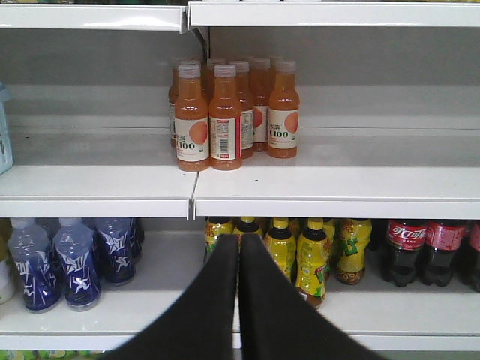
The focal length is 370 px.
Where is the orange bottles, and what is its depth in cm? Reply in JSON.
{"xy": [226, 112], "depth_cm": 69.2}
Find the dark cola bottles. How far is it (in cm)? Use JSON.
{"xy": [438, 259], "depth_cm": 83.3}
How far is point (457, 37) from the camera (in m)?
0.850
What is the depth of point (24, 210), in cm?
62.6
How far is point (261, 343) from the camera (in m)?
0.063
